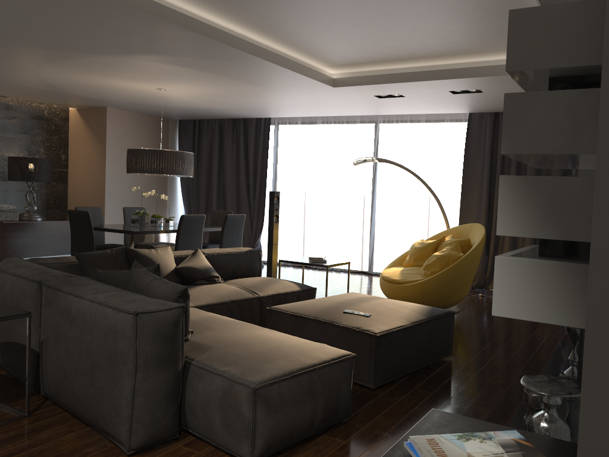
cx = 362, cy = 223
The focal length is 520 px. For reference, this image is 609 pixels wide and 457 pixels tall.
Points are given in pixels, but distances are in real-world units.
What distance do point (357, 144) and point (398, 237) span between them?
1645mm

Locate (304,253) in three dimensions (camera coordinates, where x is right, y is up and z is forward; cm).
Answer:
(-98, -51, 899)

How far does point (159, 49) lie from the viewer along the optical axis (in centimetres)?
473

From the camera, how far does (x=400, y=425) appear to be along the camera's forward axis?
2.87 m

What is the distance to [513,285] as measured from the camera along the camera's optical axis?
115 centimetres

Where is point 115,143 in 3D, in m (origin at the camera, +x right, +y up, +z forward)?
(-4.00, 1.30, 8.47)

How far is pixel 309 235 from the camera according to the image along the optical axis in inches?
350

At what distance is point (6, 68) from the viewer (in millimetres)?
5805

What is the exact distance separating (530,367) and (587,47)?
3390mm

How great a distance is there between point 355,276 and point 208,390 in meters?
5.74

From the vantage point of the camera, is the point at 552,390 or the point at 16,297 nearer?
the point at 552,390

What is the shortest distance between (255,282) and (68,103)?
5572mm

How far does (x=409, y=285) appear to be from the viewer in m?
5.45

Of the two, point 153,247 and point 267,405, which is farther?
point 153,247

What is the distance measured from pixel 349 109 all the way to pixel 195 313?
4.69 metres

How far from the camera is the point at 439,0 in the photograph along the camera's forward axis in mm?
3779

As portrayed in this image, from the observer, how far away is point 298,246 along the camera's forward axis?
29.7 feet

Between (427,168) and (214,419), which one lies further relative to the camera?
(427,168)

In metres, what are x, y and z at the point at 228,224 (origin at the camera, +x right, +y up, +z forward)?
(-1.65, -0.02, 6.49)

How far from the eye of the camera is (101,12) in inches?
150

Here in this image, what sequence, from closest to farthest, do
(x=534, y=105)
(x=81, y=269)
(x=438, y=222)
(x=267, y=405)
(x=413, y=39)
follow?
(x=534, y=105) < (x=267, y=405) < (x=81, y=269) < (x=413, y=39) < (x=438, y=222)

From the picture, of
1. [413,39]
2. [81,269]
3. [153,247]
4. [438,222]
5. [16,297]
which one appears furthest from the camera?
[438,222]

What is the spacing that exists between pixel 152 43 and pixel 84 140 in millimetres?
4857
